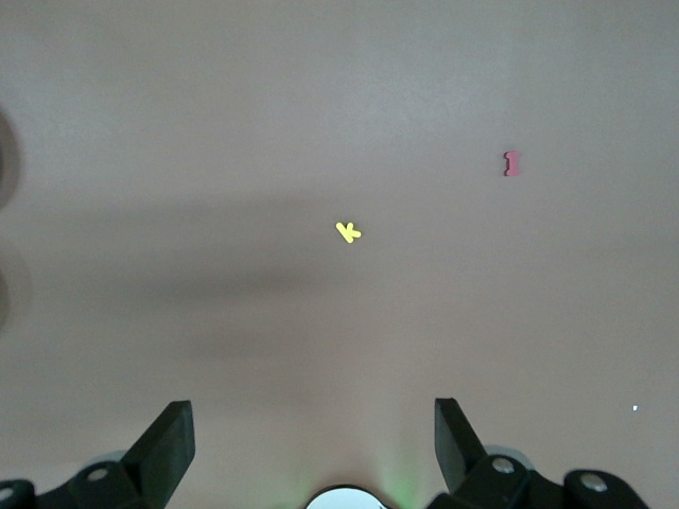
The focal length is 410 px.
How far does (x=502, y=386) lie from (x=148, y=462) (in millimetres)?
633

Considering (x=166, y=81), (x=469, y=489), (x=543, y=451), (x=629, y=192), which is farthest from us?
(x=543, y=451)

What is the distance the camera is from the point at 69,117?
0.532m

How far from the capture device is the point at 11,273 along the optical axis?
587 mm

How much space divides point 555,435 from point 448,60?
0.606 m

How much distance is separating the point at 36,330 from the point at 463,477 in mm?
700

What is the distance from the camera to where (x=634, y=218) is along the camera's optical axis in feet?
1.893

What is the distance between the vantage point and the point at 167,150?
0.545m

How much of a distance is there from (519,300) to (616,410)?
267mm

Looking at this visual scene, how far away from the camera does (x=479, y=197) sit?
0.567m

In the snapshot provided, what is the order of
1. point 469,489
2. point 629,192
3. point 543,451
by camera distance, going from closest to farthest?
point 469,489 → point 629,192 → point 543,451

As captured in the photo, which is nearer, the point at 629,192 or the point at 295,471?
the point at 629,192

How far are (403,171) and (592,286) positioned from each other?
0.333m

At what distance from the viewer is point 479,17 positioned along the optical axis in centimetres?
50.6

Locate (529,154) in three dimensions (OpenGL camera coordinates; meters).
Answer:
(0.254, 0.138, -0.551)

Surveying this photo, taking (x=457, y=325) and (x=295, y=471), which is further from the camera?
(x=295, y=471)

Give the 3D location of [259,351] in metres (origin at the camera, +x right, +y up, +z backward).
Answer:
(-0.125, -0.145, -0.625)

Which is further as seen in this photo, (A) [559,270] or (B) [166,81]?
(A) [559,270]

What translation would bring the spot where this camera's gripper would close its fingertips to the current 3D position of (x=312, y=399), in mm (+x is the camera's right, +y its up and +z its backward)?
(-35, -167, -485)

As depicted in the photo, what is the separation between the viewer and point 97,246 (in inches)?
22.79

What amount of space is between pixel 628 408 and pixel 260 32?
0.790 meters

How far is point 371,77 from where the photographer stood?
1.719 ft

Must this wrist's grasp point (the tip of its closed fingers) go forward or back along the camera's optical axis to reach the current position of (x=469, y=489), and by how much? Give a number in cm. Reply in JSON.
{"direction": "back", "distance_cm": 6.8}

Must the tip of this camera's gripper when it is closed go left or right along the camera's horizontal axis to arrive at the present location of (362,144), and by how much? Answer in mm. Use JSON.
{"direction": "right", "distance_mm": 38}

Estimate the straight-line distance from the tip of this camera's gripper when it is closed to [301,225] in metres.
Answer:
0.425

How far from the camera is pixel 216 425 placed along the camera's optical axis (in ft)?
2.157

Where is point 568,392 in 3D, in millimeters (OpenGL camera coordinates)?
(363, -219, -652)
